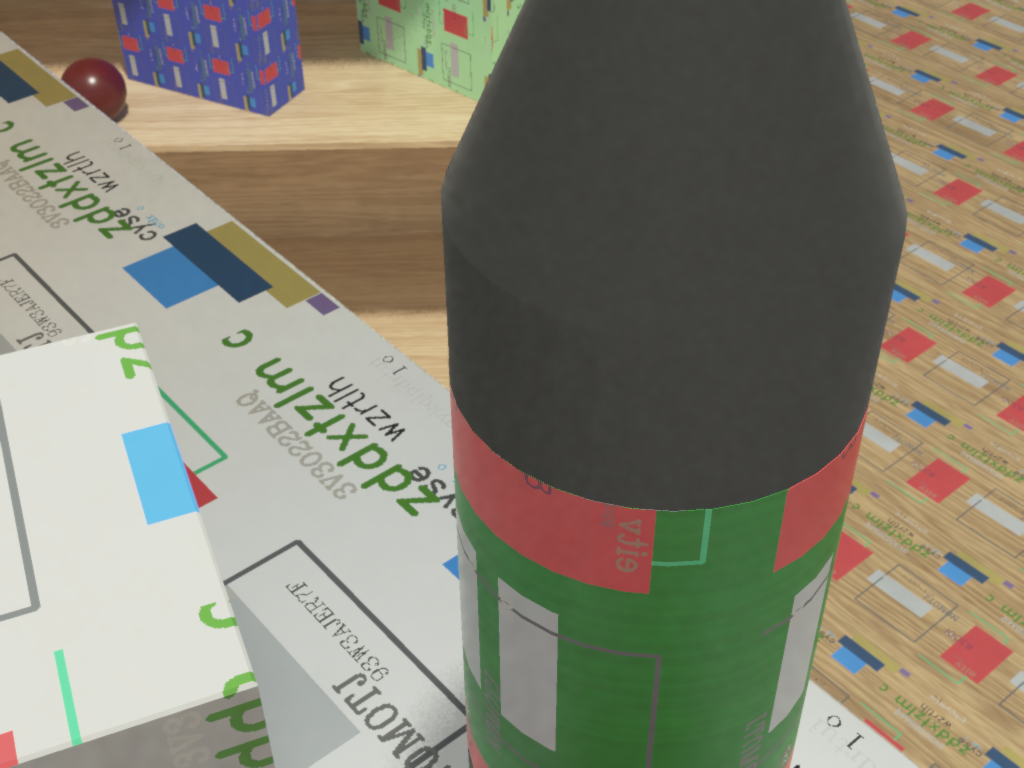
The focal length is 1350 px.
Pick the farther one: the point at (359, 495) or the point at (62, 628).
the point at (359, 495)

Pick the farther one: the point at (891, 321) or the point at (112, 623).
the point at (891, 321)

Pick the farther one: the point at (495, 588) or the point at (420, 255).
the point at (420, 255)

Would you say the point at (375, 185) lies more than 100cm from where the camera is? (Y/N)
Y

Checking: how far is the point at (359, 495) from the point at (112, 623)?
about 14.9cm

